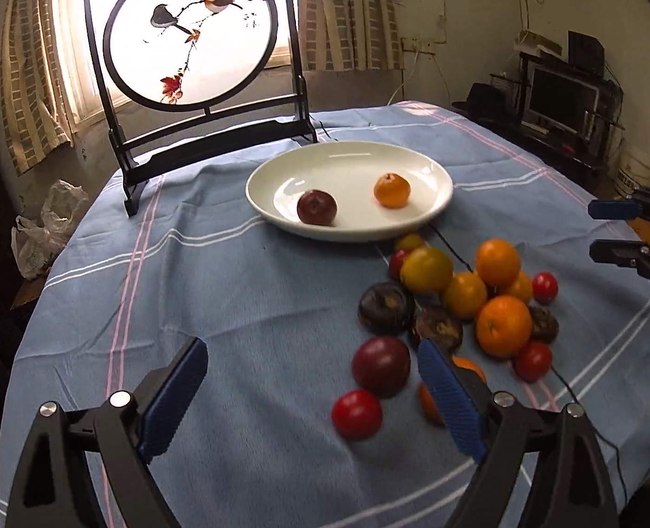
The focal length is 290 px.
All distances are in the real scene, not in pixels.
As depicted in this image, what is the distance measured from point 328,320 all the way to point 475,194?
0.290 m

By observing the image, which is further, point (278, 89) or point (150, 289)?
point (278, 89)

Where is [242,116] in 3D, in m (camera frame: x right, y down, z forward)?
(-0.334, -0.611, 1.036)

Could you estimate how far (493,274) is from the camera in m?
0.193

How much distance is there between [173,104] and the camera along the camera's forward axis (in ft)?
1.231

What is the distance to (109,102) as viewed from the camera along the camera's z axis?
31.8 cm

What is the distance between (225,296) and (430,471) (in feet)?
0.703

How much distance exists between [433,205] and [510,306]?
173 millimetres

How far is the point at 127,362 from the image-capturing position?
193mm

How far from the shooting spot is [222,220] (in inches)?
13.65

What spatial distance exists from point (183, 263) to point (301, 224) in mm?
136

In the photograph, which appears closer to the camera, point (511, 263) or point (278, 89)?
point (511, 263)

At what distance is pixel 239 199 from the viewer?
384 mm

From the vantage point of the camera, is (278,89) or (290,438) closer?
(290,438)

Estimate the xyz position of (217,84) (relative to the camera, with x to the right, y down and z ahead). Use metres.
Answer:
(-0.180, -0.306, 0.391)

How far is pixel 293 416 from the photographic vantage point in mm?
164

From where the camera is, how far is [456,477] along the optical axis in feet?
0.403

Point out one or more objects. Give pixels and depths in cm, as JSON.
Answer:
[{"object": "plate", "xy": [443, 181], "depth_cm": 32.5}, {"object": "small red tomato", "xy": [357, 413], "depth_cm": 14.5}, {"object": "worktop", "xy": [232, 293], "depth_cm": 24.8}, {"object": "dark red plum", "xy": [381, 365], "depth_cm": 15.9}]
